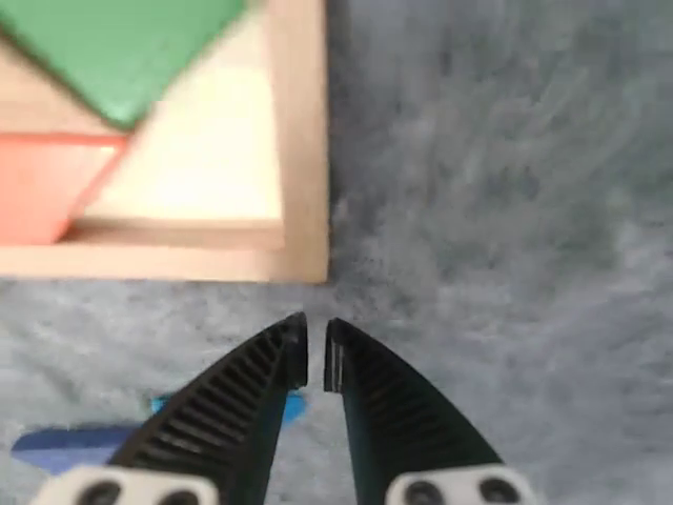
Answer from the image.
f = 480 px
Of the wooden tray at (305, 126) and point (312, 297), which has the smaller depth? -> The wooden tray at (305, 126) is closest.
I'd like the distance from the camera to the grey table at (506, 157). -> Roughly 9.9 centimeters.
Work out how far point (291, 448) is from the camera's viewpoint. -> Estimated at 16.3 centimeters.
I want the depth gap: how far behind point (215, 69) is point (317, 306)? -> Roughly 3.3 centimeters.
